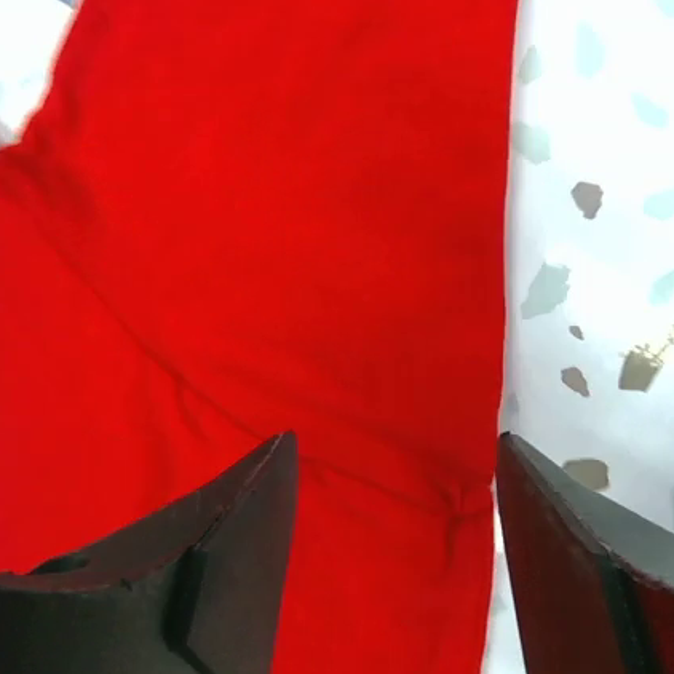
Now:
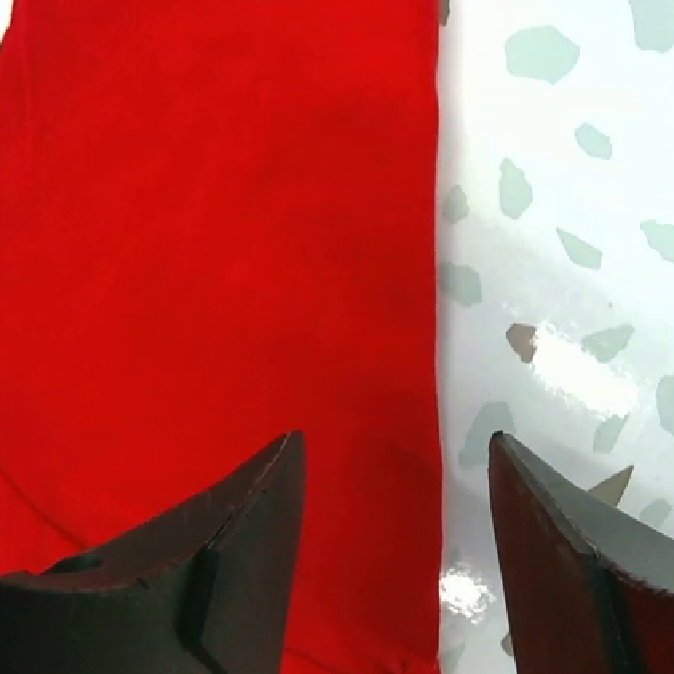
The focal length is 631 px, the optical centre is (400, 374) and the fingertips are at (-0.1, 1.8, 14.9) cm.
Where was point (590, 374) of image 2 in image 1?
[649, 231]
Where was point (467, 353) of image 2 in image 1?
[534, 209]
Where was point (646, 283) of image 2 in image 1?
out of view
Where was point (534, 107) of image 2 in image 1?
out of view
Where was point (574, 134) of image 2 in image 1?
out of view
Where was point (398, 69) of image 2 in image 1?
out of view
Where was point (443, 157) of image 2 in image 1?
[522, 17]
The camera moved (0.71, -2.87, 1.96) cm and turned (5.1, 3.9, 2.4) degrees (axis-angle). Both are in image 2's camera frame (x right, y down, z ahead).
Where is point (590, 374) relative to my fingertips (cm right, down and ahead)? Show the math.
Match in image 1: (649, 231)
Lens distortion: small
Without the rotation = (649, 231) rotated by (-5.1, -3.9, -2.4) degrees = (592, 283)
Shift in y = 283 − 374 = -91 px
Pixels from centre = 283 − 374 = -91 px
Depth = (focal length × move down − pixels from centre × move ahead) ÷ shift = (631 × (-2.87) − (-91) × 1.96) ÷ (-91) = (-1810.97 − (-178.36)) ÷ (-91) = -1632.61 ÷ (-91) = 17.9 cm
Right of the camera = (x − centre x) × depth ÷ focal length = (590 − 400) × 17.9 ÷ 631 = 5.4 cm
Down from the camera = (y − centre y) × depth ÷ focal length = (374 − 374) × 17.9 ÷ 631 = 0.0 cm
From the fingertips = (right, down, depth) − fingertips = (5.4, 0.0, 17.9) − (-0.1, 1.8, 14.9) = (5.5, -1.8, 3.0) cm
Between the fingers? no
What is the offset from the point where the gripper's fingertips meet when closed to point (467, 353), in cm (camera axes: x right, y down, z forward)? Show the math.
Match in image 1: (534, 209)
Lens distortion: small
Without the rotation = (534, 209) rotated by (-5.1, -3.9, -2.4) degrees = (482, 265)
Shift in y = 265 − 353 = -88 px
Pixels from centre = 265 − 374 = -109 px
Depth = (focal length × move down − pixels from centre × move ahead) ÷ shift = (631 × (-2.87) − (-109) × 1.96) ÷ (-88) = (-1810.97 − (-213.64)) ÷ (-88) = -1597.33 ÷ (-88) = 18.2 cm
Right of the camera = (x − centre x) × depth ÷ focal length = (467 − 400) × 18.2 ÷ 631 = 1.9 cm
Down from the camera = (y − centre y) × depth ÷ focal length = (353 − 374) × 18.2 ÷ 631 = -0.6 cm
From the fingertips = (right, down, depth) − fingertips = (1.9, -0.6, 18.2) − (-0.1, 1.8, 14.9) = (2.0, -2.4, 3.3) cm
Between the fingers? no
